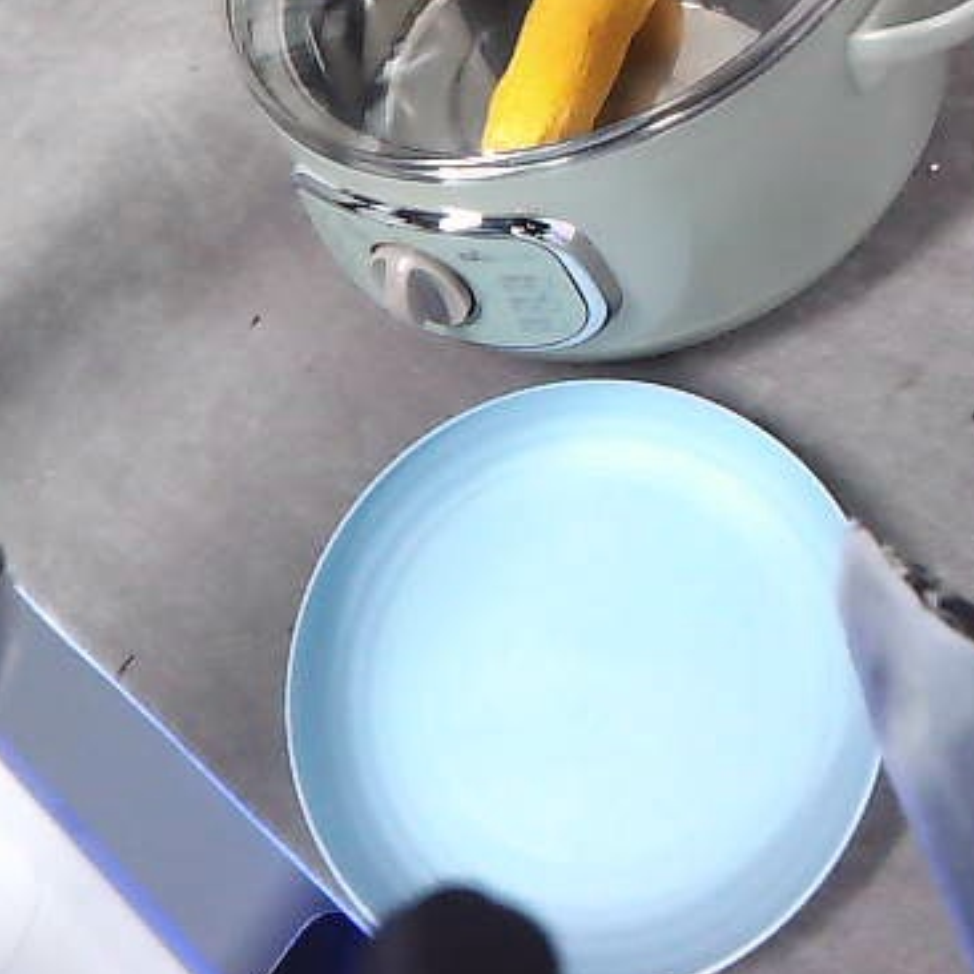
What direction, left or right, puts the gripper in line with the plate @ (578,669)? Right, as far as I can tell.
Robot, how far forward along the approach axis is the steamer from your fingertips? About 25.4 cm.
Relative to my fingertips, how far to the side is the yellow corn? Something like 5.2 cm right.
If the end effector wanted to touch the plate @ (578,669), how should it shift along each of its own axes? Go 4.8 cm right, 17.6 cm down and 22.4 cm forward.
